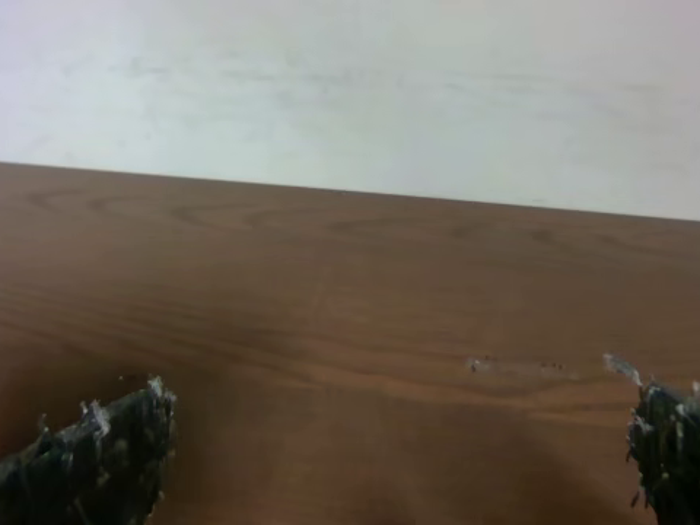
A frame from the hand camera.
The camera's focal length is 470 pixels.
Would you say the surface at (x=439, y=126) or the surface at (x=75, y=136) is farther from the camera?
the surface at (x=75, y=136)
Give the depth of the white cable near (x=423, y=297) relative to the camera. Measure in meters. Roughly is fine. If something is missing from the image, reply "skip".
skip
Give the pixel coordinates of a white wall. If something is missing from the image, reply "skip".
(x=393, y=89)
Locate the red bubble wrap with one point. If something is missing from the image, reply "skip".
skip
